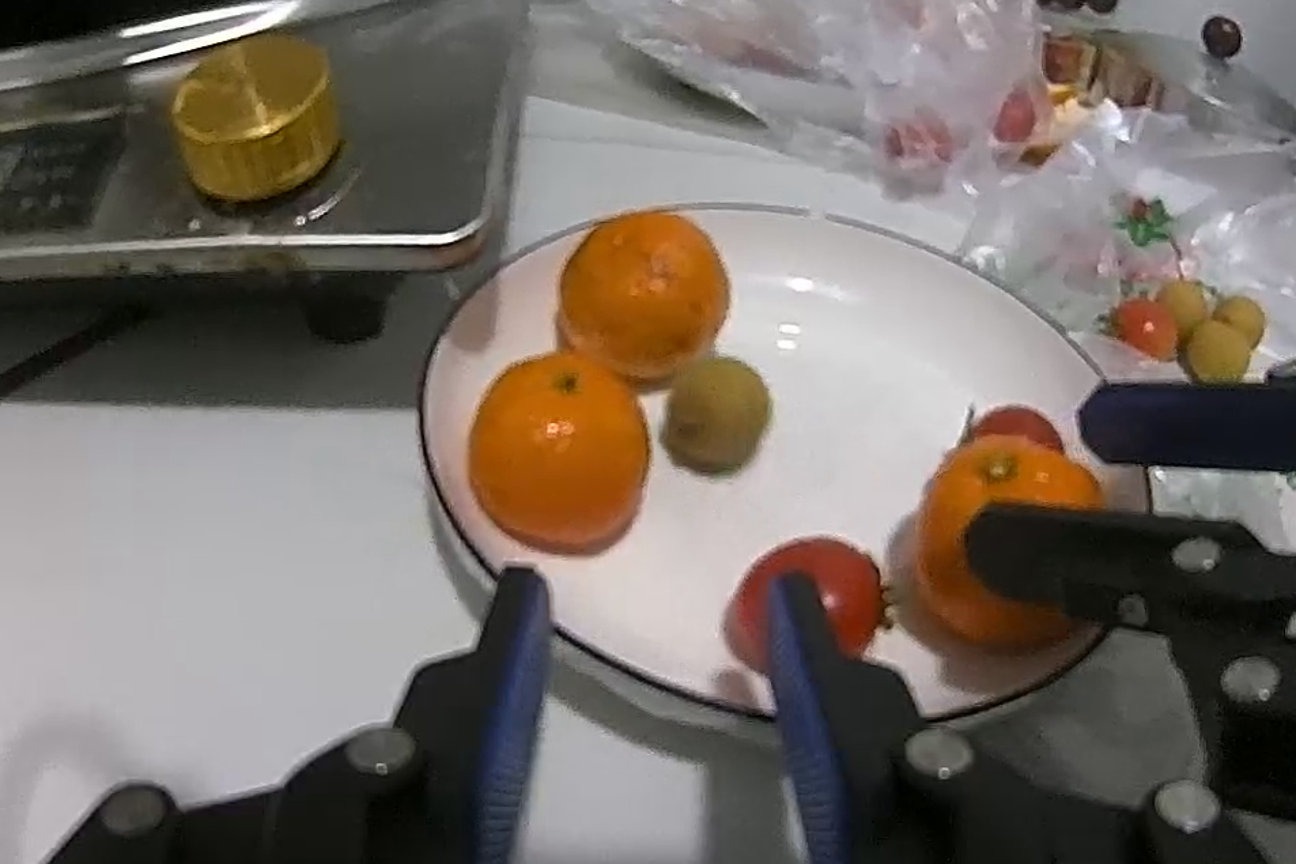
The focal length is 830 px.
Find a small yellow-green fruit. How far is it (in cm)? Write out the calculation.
Location: (718, 408)
Edges: (698, 469), (735, 359)
Size in the image = √((735 − 698)² + (469 − 359)²) = 116 px
Real size ≈ 2.8 cm
Distance = focal length × real size / size in the image = 830 × 2.8 / 116 = 20.0 cm
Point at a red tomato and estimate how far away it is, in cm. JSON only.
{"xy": [1141, 323], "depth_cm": 26.0}
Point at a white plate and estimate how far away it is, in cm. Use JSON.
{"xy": [876, 340], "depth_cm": 24.7}
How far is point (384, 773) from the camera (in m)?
0.07
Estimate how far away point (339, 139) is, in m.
0.18
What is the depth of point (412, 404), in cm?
22.5
